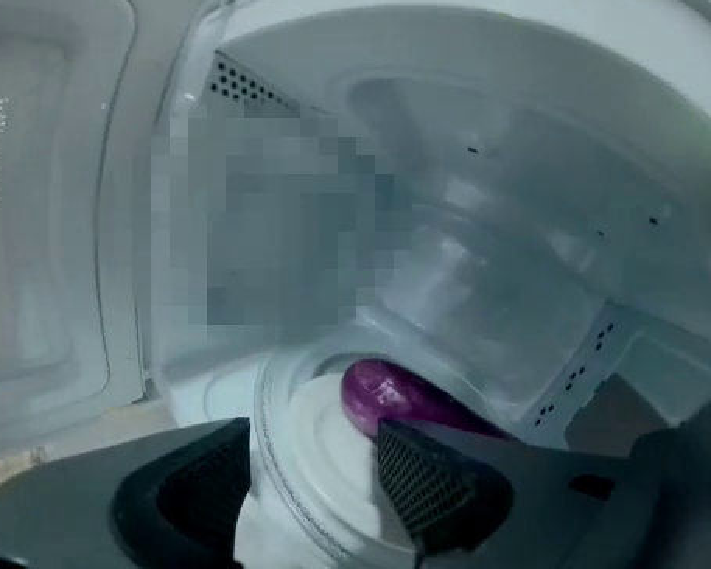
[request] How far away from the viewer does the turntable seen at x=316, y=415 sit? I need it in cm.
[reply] roughly 13.5 centimetres
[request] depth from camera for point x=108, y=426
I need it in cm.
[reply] roughly 8.4 centimetres
